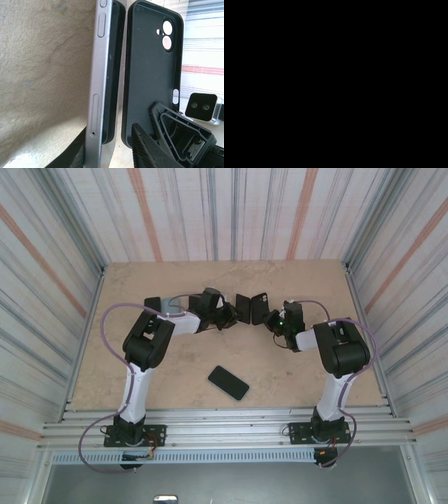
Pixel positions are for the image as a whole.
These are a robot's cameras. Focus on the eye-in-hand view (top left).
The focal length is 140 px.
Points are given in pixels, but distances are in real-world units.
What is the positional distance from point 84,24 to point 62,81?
0.046 meters

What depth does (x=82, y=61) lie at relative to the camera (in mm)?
106

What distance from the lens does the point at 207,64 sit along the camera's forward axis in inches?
20.08

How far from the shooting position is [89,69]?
114 millimetres

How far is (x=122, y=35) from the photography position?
0.395ft

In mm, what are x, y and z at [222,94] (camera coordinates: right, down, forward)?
(407, 42, 489)

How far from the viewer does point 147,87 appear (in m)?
0.150

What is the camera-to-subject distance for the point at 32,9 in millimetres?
71

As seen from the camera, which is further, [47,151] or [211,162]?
[211,162]

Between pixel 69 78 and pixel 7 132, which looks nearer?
pixel 7 132

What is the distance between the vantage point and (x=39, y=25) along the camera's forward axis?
0.246 ft

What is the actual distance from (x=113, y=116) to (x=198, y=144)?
112 millimetres

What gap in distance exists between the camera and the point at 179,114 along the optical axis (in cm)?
16.2

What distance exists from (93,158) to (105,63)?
4.8 cm

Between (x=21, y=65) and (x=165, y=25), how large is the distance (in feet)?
0.493

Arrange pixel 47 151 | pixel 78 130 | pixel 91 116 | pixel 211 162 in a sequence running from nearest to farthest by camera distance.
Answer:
pixel 91 116, pixel 47 151, pixel 78 130, pixel 211 162

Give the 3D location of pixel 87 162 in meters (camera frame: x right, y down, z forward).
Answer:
(-0.011, 0.040, 0.068)

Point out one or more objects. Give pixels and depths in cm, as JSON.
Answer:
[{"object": "phone", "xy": [98, 80], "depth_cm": 6.7}, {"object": "empty black case", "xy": [152, 70], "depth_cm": 15.2}]
